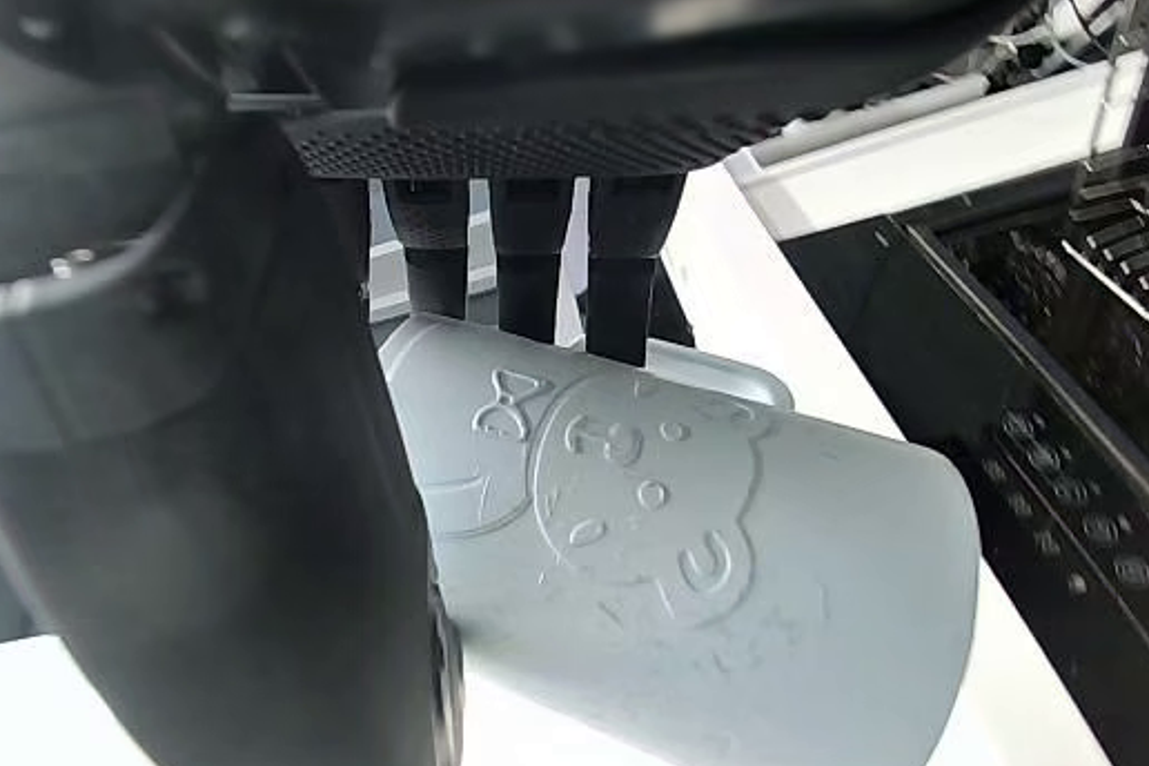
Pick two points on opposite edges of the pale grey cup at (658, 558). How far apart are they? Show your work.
Physical span ≈ 5.4 cm
Edges: (605, 731), (710, 391)
Apparent span = √((710 − 605)² + (731 − 391)²) = 356 px
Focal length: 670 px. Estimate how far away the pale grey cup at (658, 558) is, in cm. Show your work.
Depth = focal length × physical span / apparent span = 670 × 5.4 / 356 = 10.2 cm
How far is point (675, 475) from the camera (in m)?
0.100
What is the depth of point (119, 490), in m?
0.049
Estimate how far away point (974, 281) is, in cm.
49.6
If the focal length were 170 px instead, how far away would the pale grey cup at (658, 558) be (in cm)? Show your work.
Depth = focal length × physical span / apparent span = 170 × 5.4 / 356 = 2.6 cm
